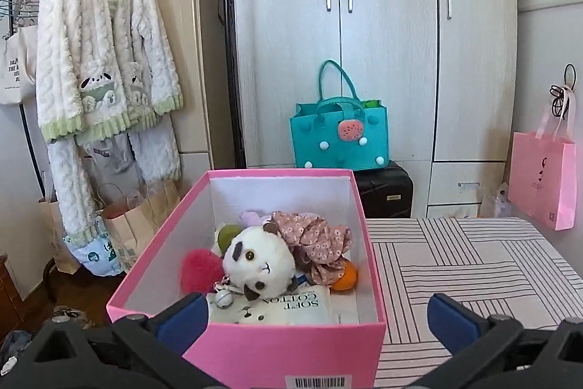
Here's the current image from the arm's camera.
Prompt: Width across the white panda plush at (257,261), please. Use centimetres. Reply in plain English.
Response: For the white panda plush at (257,261), the width is 6.7 cm.

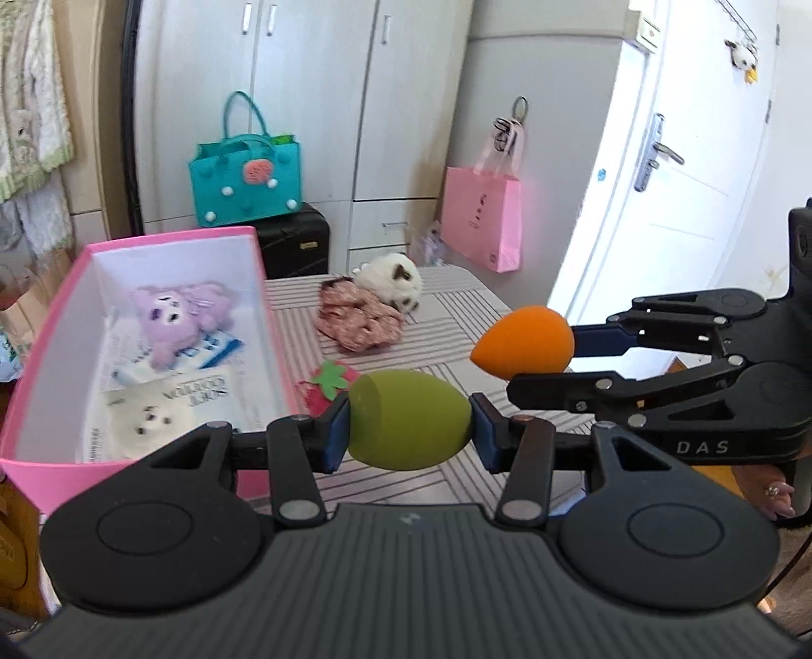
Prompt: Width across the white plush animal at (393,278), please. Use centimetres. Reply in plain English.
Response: For the white plush animal at (393,278), the width is 7.4 cm.

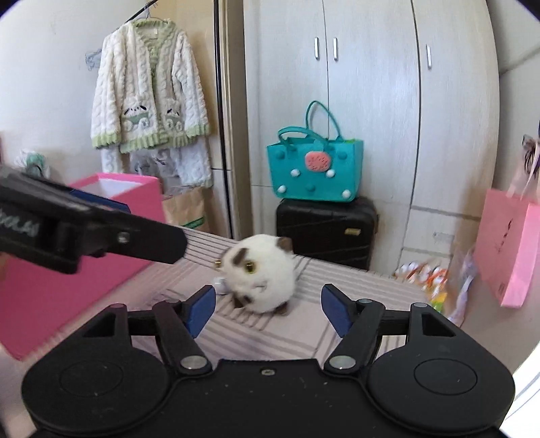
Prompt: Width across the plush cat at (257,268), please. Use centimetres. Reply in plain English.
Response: For the plush cat at (257,268), the width is 6.9 cm.

